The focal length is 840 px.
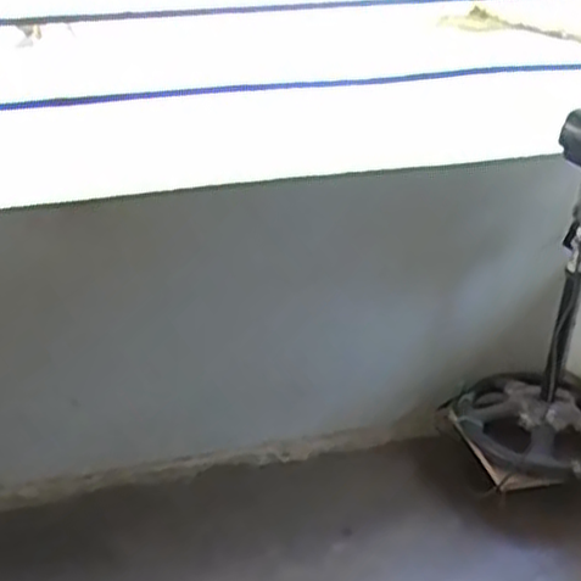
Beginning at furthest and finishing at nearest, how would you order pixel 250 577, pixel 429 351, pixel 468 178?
pixel 429 351, pixel 468 178, pixel 250 577

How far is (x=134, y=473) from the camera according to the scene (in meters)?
1.970

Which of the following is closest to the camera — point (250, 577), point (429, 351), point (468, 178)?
point (250, 577)

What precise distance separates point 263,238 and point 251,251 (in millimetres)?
40

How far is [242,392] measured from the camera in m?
2.074

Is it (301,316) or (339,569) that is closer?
(339,569)

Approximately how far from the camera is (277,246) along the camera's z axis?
6.146ft

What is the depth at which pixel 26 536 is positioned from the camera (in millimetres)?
1763

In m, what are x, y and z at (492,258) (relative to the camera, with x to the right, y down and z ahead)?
(0.521, -0.081, 2.139)

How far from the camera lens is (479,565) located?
68.89 inches

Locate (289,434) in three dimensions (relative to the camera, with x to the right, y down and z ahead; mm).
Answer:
(-3, 375, 2166)

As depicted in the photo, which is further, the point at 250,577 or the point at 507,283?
the point at 507,283

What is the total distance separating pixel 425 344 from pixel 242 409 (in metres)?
0.515

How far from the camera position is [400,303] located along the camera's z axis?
7.013ft

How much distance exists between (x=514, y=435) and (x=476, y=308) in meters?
0.380

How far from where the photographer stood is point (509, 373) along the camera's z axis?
2123 millimetres

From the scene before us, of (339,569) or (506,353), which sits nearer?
(339,569)

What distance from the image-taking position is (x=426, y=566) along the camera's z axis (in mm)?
1750

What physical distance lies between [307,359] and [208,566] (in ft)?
1.905

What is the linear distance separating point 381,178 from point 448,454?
0.695 metres

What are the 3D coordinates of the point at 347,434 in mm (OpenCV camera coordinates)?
(149, 373, 2151)

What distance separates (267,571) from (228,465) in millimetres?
349

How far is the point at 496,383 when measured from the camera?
213.2 cm
